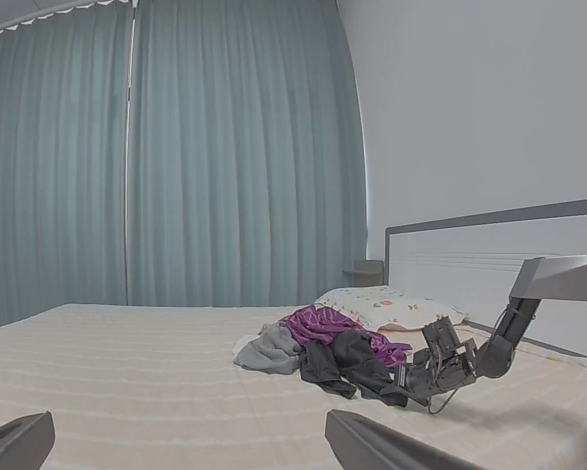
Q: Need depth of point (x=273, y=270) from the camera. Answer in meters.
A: 2.03
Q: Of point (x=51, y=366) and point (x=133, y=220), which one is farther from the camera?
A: point (x=133, y=220)
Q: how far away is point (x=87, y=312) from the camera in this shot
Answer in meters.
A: 1.21
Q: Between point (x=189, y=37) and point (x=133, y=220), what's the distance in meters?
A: 1.48
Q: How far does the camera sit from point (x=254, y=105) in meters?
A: 2.07
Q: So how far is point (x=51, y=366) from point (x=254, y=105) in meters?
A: 2.02
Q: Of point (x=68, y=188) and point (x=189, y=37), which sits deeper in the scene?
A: point (x=189, y=37)
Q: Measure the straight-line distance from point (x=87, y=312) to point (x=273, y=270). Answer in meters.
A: 1.21
